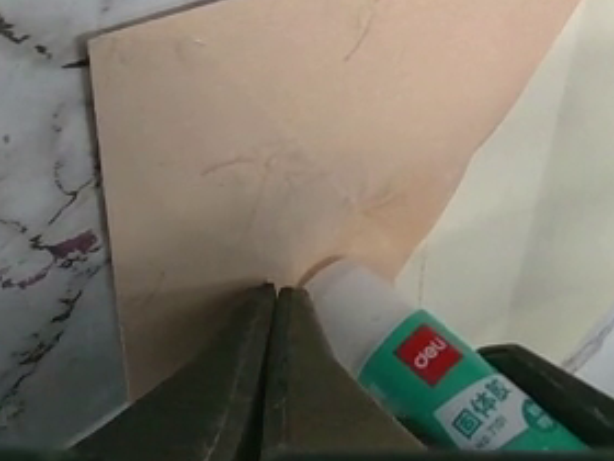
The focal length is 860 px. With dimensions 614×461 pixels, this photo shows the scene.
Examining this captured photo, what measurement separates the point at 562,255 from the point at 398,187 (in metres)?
0.083

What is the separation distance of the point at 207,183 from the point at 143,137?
1.6 centimetres

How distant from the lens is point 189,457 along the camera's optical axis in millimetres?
78

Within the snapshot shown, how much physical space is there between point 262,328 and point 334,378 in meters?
0.024

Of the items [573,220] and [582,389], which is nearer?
[582,389]

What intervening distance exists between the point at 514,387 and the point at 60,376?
0.074 meters

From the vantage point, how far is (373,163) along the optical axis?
0.502ft

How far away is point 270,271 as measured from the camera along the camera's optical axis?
14.9 cm

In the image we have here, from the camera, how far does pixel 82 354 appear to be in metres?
0.131

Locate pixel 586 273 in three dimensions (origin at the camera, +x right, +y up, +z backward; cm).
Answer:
(7.8, -1.2, -23.9)

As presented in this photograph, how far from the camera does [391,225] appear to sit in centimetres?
16.7

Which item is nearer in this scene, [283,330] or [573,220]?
[283,330]

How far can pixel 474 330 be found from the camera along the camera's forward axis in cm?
21.7

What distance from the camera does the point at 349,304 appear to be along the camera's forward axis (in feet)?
0.503

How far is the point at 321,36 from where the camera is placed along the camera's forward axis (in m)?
0.128

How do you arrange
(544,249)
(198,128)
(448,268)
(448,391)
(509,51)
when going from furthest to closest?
(544,249), (448,268), (509,51), (448,391), (198,128)

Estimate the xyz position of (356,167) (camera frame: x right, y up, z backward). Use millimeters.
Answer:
(9, 11, -150)

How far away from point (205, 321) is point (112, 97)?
0.160 feet

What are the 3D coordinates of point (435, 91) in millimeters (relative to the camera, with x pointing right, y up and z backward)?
(23, 25, -154)

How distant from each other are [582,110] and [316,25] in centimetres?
9.2

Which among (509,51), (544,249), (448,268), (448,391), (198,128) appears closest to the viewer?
(198,128)

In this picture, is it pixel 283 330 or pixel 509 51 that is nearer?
pixel 283 330

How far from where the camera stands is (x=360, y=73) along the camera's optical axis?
0.451ft
